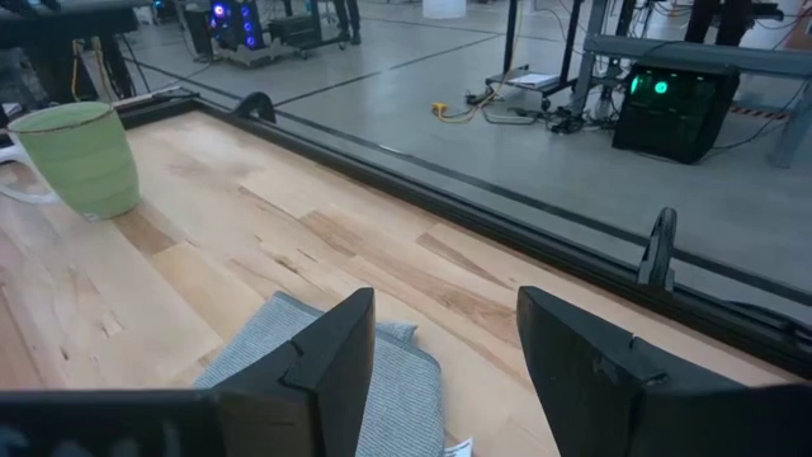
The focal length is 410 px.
Could the gripper sweep through the whole right half of the photo and hit the green mug at <69, 139>?
Answer:
no
In an image editor, if I drag the green mug at <69, 139> horizontally until it overlaps the gripper, which direction, right or left, do I drag?
Answer:
right
